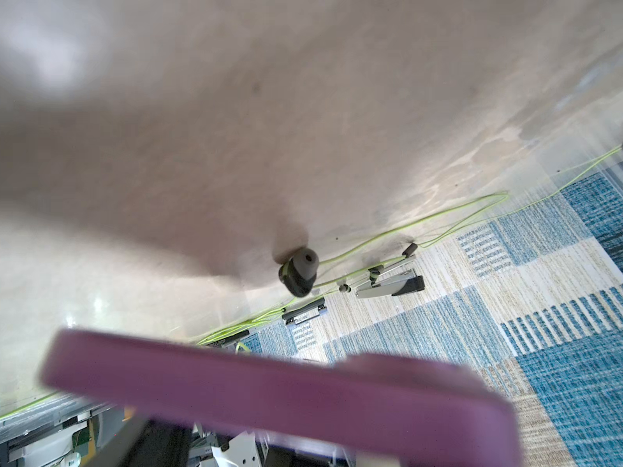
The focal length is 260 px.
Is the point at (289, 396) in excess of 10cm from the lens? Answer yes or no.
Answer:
No
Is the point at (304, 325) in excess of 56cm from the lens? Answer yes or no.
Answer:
Yes
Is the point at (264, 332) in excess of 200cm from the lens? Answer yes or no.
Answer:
No
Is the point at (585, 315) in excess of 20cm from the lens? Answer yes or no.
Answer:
Yes
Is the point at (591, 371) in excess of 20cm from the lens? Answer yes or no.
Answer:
Yes
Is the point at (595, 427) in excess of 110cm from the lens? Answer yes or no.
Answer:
No
